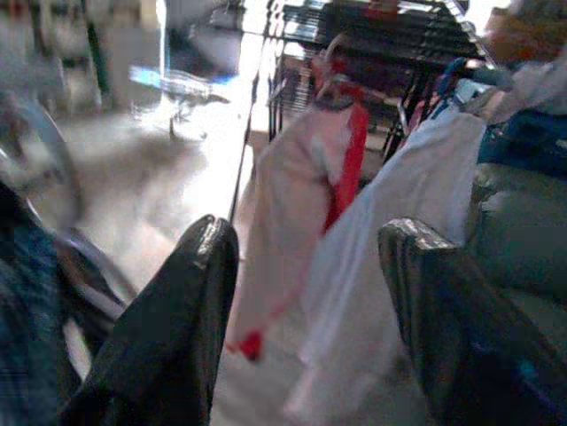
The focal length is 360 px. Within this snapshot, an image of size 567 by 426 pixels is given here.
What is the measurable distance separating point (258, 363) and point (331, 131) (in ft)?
2.207

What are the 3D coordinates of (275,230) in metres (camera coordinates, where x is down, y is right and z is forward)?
(0.041, -0.015, 0.672)

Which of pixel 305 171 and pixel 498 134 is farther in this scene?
pixel 498 134

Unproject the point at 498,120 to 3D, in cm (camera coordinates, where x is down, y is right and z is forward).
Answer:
(-23.9, 58.5, 97.0)

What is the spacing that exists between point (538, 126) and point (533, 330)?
1083 mm

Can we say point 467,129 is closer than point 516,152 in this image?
Yes

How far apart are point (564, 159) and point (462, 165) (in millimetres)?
438

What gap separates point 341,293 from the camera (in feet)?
2.033

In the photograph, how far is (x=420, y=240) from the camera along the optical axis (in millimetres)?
82

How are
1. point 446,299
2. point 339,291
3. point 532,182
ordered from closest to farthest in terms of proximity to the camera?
point 446,299, point 339,291, point 532,182

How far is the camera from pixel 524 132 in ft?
3.067

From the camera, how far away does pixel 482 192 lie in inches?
33.92

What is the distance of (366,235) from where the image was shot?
570 mm

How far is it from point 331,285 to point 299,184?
0.631ft

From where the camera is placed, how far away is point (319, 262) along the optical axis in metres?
0.678

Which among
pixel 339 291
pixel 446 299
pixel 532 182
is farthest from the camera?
pixel 532 182

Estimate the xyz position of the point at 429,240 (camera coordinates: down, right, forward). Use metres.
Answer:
(0.007, 0.033, 0.081)

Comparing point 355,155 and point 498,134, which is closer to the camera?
point 355,155

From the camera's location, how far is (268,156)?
0.589m

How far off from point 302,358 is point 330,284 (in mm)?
173

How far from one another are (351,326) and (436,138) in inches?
14.19

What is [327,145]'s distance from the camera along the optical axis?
65.3cm

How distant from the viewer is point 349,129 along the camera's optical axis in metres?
0.680
